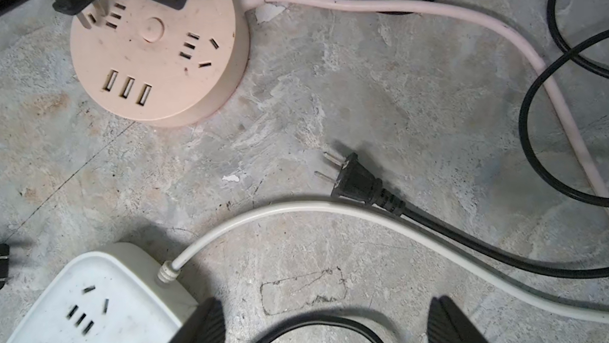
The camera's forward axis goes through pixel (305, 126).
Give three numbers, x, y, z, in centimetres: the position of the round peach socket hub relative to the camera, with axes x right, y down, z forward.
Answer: (-9.9, -3.6, 21.4)
